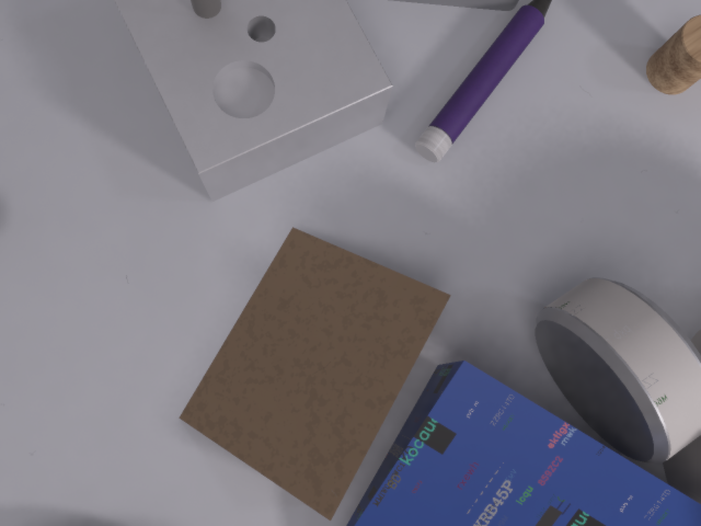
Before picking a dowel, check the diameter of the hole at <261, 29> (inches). 0.5 inches
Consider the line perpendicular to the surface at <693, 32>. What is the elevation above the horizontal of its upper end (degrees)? 90°
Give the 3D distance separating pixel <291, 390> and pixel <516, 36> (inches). 8.9 inches
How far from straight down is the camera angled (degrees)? 11°
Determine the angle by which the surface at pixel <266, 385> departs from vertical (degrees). 63°
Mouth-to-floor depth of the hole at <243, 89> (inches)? 0.3 inches
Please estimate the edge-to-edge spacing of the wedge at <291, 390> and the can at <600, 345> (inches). 1.8 inches
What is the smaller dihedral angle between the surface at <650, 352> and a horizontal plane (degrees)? 9°
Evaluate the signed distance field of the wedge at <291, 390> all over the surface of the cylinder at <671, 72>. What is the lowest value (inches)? 7.2 inches
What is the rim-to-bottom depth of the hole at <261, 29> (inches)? 0.8 inches
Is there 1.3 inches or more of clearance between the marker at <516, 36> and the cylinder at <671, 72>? Yes
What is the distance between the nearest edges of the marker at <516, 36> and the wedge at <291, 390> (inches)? 2.7 inches
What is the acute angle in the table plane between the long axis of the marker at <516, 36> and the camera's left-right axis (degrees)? 53°
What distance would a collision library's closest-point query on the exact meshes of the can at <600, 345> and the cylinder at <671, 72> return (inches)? 5.2 inches
